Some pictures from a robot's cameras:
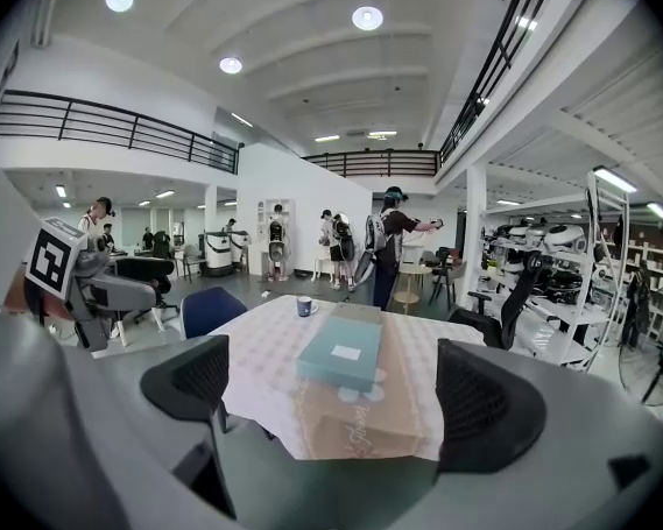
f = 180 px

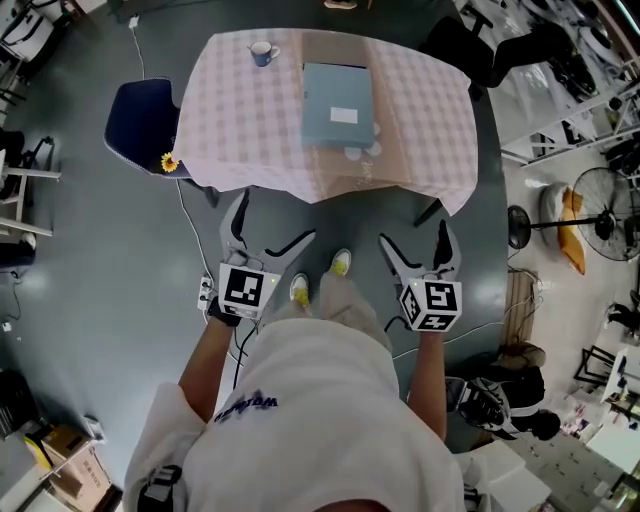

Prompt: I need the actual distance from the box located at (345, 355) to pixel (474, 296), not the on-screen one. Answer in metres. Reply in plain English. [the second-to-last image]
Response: Looks like 1.68 m.

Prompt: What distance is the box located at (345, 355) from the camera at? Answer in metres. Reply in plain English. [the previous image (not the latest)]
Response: About 0.54 m from the camera.

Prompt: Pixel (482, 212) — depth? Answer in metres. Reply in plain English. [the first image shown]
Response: Close to 2.10 m.

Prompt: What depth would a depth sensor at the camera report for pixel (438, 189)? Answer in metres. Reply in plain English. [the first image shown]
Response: I'd say 4.15 m.

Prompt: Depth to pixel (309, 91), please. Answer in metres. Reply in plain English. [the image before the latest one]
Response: Its depth is about 4.47 m.

